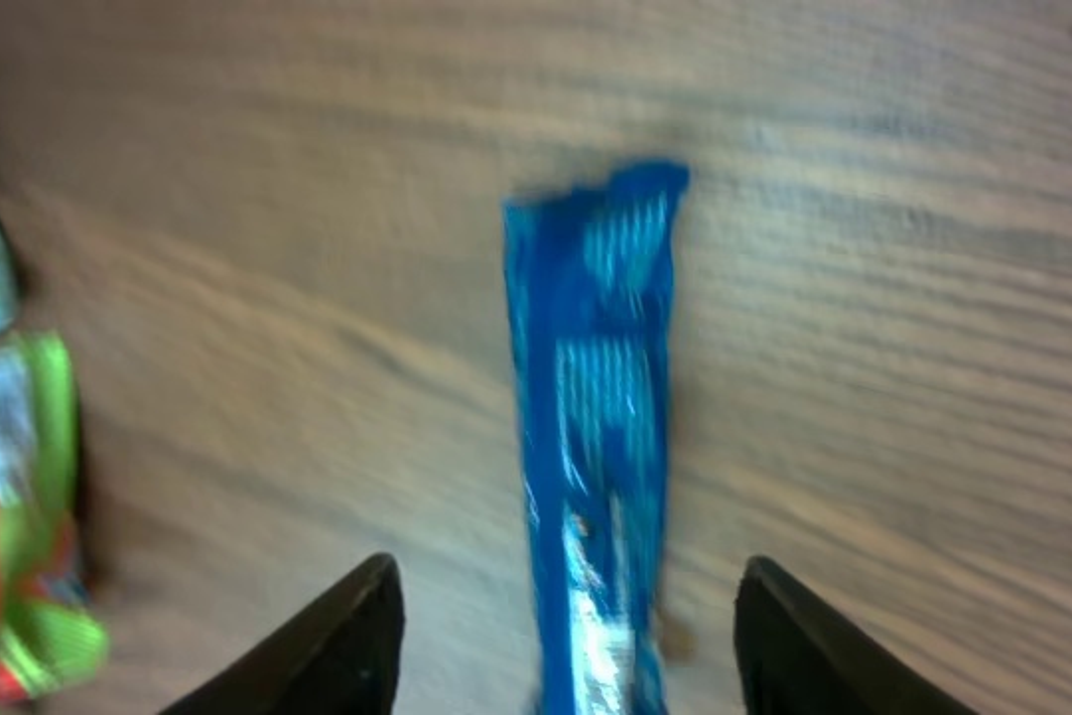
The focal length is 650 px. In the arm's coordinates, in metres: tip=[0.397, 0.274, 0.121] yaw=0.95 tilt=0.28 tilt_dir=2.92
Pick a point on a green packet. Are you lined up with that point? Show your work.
Green packet: pixel (26, 642)
Going straight down, the gripper lands at: (604, 415)
Error right in the image ≈ -0.195 m
Error up in the image ≈ -0.083 m
Image right, in the arm's axes = (cos(yaw), sin(yaw)) = (cos(0.95), sin(0.95)) = (0.582, 0.813)
Image up, in the arm's axes = (-sin(yaw), cos(yaw)) = (-0.813, 0.582)
Move = error right · image right + error up · image up = -0.195 · (0.582, 0.813) + (-0.083) · (-0.813, 0.582) = (-0.046, -0.207) m
Goal = tip + move = (0.397, 0.274) + (-0.046, -0.207) = (0.351, 0.067) m
Length of the move = √((-0.046)² + (-0.207)²) = 0.212 m
Lined up (within 0.02 m)? 0.212 ≥ 0.02, so no
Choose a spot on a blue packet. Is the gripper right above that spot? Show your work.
Blue packet: pixel (586, 237)
Going straight down, the gripper lands at: (604, 415)
Error right in the image ≈ -0.006 m
Error up in the image ≈ 0.053 m
Image right, in the arm's axes = (cos(yaw), sin(yaw)) = (cos(0.95), sin(0.95)) = (0.582, 0.813)
Image up, in the arm's axes = (-sin(yaw), cos(yaw)) = (-0.813, 0.582)
Move = error right · image right + error up · image up = -0.006 · (0.582, 0.813) + 0.053 · (-0.813, 0.582) = (-0.047, 0.026) m
Goal = tip + move = (0.397, 0.274) + (-0.047, 0.026) = (0.350, 0.300) m
Length of the move = √((-0.047)² + 0.026²) = 0.054 m
Lined up (within 0.02 m)? 0.054 ≥ 0.02, so no
